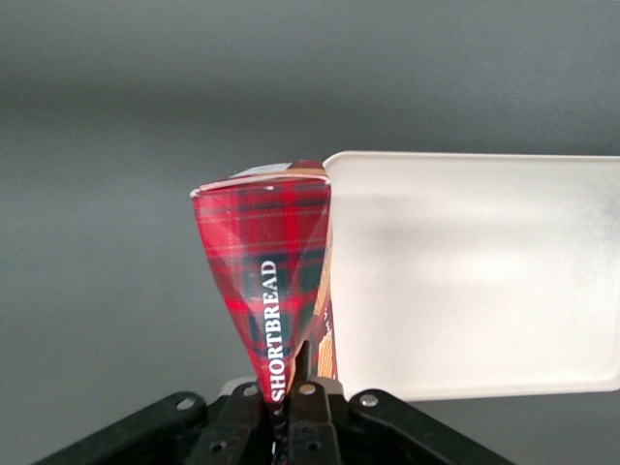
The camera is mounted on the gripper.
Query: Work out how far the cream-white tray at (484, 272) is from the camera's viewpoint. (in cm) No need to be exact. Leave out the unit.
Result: 40
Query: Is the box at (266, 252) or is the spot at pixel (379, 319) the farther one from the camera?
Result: spot at pixel (379, 319)
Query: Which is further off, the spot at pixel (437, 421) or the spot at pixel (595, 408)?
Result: spot at pixel (595, 408)
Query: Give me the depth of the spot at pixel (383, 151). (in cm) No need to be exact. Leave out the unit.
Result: 38
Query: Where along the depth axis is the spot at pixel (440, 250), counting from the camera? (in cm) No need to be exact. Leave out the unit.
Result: 39
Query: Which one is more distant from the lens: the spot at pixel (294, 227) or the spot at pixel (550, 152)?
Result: spot at pixel (550, 152)
